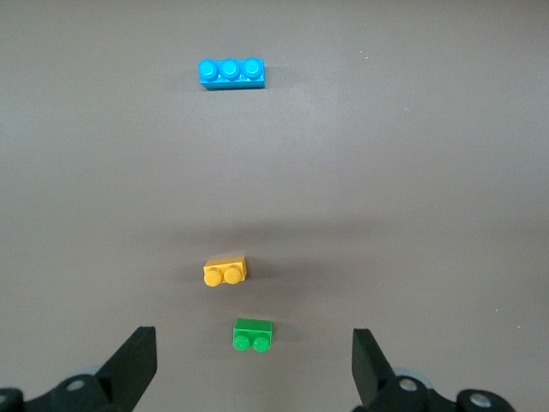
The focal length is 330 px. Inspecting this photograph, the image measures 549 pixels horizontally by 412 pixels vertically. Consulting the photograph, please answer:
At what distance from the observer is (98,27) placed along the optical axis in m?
0.502

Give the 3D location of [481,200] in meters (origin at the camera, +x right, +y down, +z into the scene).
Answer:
(0.338, -0.015, 0.545)

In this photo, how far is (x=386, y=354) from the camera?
1.940 ft

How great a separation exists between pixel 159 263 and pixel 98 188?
15.9 centimetres

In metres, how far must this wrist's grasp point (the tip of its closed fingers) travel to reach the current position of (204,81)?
0.411

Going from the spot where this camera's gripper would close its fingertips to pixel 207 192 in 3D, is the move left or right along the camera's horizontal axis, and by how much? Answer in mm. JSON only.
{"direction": "left", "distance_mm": 104}

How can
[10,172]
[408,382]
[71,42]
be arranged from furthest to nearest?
1. [10,172]
2. [71,42]
3. [408,382]

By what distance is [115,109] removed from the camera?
1.712 ft

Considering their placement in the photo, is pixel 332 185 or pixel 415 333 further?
pixel 415 333

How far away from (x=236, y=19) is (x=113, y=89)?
219 mm

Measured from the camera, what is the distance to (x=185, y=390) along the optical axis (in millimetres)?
603

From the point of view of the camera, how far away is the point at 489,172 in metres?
0.538

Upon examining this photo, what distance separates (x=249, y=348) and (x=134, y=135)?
1.345 ft

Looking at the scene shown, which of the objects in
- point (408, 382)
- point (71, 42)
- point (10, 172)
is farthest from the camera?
point (10, 172)

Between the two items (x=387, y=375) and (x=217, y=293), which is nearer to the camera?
(x=387, y=375)

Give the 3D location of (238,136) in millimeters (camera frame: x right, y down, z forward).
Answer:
(-62, -116, 529)

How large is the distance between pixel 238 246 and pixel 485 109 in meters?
0.454

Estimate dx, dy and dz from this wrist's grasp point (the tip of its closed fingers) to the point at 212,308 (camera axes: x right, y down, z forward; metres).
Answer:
(-0.102, 0.109, 0.412)

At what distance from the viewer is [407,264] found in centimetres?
56.4

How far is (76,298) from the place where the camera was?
574 mm

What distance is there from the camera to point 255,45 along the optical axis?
0.507 metres

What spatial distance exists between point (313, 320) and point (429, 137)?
361mm

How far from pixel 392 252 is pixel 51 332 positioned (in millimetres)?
612

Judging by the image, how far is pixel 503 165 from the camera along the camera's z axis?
536mm

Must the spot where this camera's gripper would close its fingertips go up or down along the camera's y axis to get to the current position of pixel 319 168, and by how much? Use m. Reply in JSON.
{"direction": "up", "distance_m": 0.128}

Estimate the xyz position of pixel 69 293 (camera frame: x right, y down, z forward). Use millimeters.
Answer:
(-361, 146, 572)
